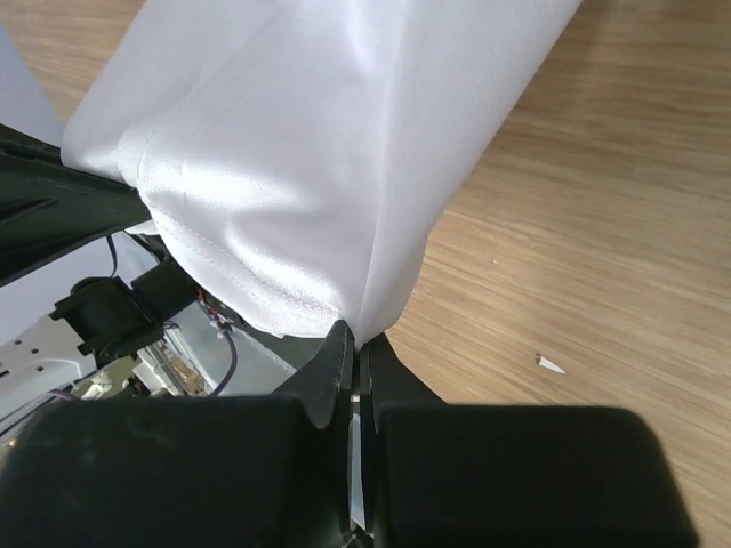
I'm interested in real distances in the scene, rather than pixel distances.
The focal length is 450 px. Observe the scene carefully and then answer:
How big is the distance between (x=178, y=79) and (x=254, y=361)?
0.465 meters

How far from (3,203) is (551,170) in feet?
0.678

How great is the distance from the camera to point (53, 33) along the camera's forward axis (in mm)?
425

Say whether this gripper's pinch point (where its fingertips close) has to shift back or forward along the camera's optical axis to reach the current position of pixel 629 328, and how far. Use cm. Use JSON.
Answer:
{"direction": "forward", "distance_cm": 2.8}

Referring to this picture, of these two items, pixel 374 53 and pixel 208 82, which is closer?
pixel 374 53

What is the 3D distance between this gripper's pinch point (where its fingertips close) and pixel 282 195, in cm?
5.2

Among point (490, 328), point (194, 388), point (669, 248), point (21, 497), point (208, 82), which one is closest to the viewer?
point (21, 497)

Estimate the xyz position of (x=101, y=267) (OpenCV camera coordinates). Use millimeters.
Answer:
(-468, -10, 780)

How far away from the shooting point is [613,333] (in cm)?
18.5

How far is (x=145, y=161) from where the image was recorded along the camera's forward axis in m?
0.172

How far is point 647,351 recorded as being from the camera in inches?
7.04

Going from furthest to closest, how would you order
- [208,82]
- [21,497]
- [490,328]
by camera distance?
[490,328], [208,82], [21,497]

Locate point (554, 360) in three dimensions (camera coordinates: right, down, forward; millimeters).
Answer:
(92, 42, 218)

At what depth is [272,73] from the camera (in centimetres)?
16.6

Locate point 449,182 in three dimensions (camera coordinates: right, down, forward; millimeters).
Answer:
(26, -29, 143)

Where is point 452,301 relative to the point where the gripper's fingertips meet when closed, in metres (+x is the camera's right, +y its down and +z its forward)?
(0.050, -0.002, 0.098)

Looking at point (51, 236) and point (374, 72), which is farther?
point (51, 236)

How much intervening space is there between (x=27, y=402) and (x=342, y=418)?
0.498m

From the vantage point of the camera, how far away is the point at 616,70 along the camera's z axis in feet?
0.424

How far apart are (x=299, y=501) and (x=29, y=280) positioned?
84.9cm

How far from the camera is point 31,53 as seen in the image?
0.507 m

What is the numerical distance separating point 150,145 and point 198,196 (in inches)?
1.10

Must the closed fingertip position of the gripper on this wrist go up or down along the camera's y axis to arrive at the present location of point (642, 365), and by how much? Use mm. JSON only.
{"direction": "down", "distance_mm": 21}

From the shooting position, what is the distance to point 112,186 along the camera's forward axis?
0.594 feet

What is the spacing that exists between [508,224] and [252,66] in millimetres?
120

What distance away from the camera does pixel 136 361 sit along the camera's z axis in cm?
135.7
